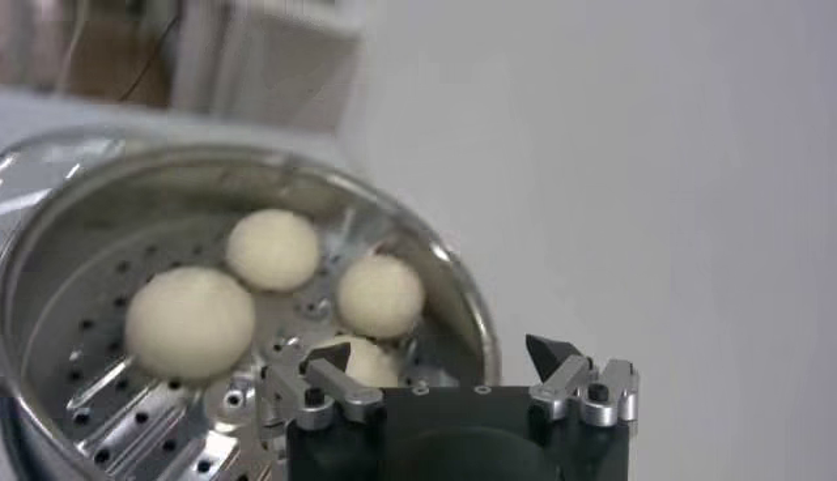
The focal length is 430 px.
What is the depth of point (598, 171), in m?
0.520
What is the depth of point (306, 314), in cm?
36.0
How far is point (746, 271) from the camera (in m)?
0.414
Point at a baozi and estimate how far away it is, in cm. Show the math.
Position in the image: (190, 320)
Opposite edges: (180, 377), (201, 267)
Size in pixels = sqrt((201 - 180)**2 + (377 - 267)**2) = 112 px
Actual size ~ 7.1 cm
Distance from the camera = focal length * actual size / size in pixels = 430 * 7.1 / 112 = 27.3 cm
